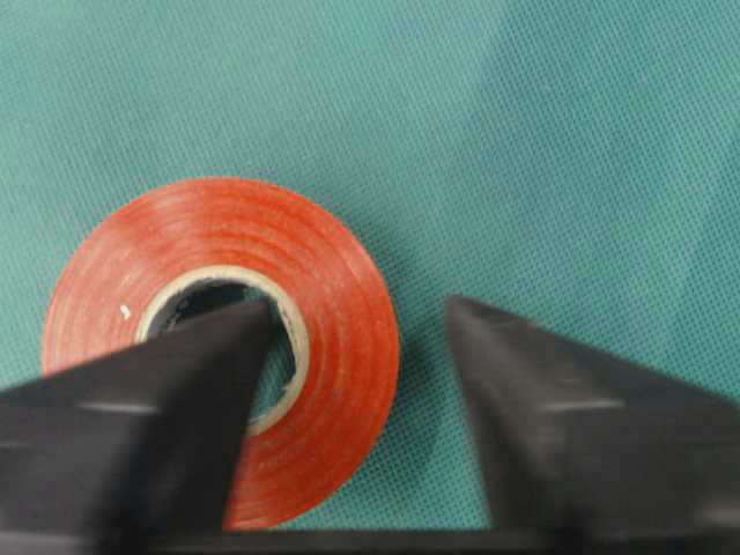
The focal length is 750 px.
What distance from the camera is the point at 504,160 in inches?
7.01

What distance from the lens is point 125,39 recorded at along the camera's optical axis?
0.179 m

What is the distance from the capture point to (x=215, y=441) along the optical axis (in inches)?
4.87

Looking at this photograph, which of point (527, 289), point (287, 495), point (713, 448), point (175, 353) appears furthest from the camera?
point (527, 289)

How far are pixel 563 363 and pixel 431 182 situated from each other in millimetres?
83

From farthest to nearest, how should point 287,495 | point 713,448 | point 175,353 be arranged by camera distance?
point 287,495
point 175,353
point 713,448

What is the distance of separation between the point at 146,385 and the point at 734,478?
0.070 m

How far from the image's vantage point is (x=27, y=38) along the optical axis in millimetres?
179

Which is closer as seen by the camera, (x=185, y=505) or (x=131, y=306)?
(x=185, y=505)

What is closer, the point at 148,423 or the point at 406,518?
the point at 148,423

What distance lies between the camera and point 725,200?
178 millimetres

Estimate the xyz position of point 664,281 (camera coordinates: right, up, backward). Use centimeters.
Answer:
(7.0, 0.2, -17.6)

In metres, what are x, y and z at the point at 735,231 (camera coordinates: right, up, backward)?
(0.087, 0.013, -0.177)

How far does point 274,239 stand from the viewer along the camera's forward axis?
0.514 feet

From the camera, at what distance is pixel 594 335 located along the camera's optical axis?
0.574 ft

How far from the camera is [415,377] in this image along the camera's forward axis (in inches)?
6.83

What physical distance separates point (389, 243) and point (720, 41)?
0.309ft

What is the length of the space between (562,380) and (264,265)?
7.8 centimetres

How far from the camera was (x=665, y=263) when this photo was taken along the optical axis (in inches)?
6.94

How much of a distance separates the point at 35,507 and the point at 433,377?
0.107 meters

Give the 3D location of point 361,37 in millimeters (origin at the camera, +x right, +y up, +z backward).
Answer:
(-1, 60, -180)

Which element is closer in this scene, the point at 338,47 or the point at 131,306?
the point at 131,306

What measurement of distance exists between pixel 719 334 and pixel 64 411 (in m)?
0.147
